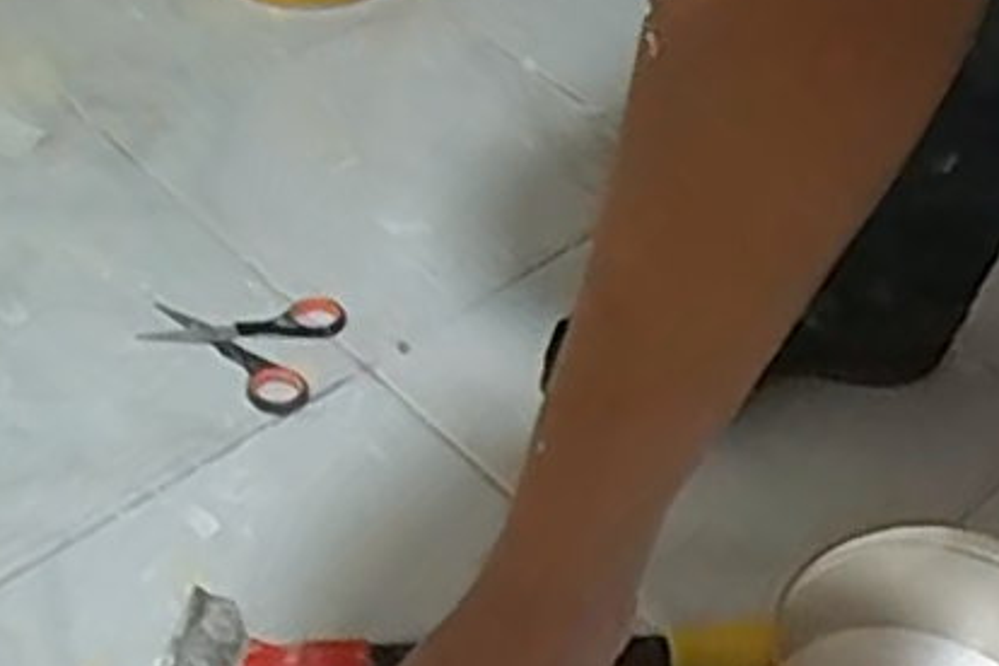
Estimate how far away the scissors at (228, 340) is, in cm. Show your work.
Edges: (137, 337), (334, 337)
Physical size parallel to the image plane ≈ 11.8 cm
Size in the image = 334 − 137 = 197 px
Focal length ≈ 1440 px
Distance from the camera = focal length × physical size ÷ size in the image = 1440 × 11.8 ÷ 197 = 86.3 cm
